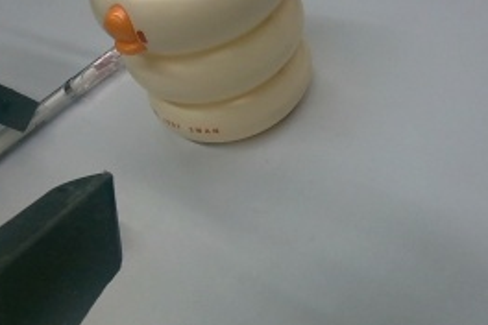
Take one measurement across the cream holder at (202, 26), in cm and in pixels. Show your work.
Real size: about 9.0 cm
Edges: (115, 40), (302, 40)
Size in the image = 302 - 115 = 187 px
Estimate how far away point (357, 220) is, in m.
0.190
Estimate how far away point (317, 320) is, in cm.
16.7
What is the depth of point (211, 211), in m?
0.211
